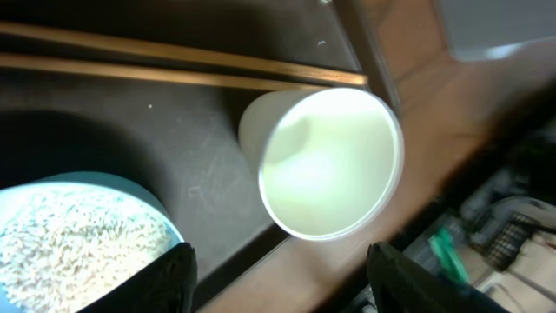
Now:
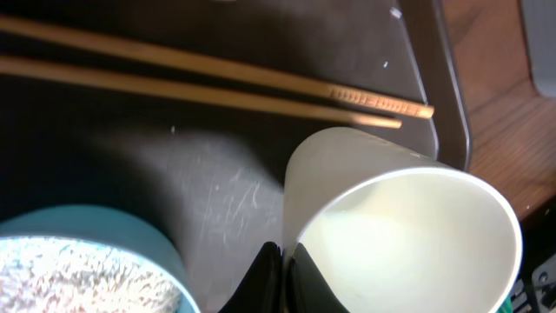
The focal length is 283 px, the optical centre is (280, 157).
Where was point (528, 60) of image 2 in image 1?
[442, 33]
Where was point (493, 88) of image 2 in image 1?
[415, 57]
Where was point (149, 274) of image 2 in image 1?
[142, 226]
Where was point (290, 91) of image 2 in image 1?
[243, 70]
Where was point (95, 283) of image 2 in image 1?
[99, 234]
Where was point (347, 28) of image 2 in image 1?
[285, 15]
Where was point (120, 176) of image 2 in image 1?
[110, 147]
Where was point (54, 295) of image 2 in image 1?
[67, 245]
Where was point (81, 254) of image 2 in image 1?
[85, 212]
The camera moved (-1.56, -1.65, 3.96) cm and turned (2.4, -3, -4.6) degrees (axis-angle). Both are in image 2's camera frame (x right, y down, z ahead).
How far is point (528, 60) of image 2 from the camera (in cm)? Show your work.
In image 1: (442, 33)
Lens distortion: small
Corrected for the turn = (442, 33) rotated by (-2.4, 3, 4.6) degrees = (469, 57)
Parallax in x = 469 - 528 = -59 px
Pixels from centre = 469 - 280 = 189 px
Depth = (focal length × move right - pixels from centre × move ahead) / parallax = (283 × (-1.56) - 189 × 3.96) / (-59) = (-441.48 - 748.44) / (-59) = -1189.92 / (-59) = 20.2 cm
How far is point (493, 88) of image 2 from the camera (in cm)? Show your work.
In image 1: (415, 57)
Lens distortion: small
Corrected for the turn = (415, 57) rotated by (-2.4, 3, 4.6) degrees = (439, 79)
Parallax in x = 439 - 493 = -54 px
Pixels from centre = 439 - 280 = 159 px
Depth = (focal length × move right - pixels from centre × move ahead) / parallax = (283 × (-1.56) - 159 × 3.96) / (-54) = (-441.48 - 629.64) / (-54) = -1071.12 / (-54) = 19.8 cm
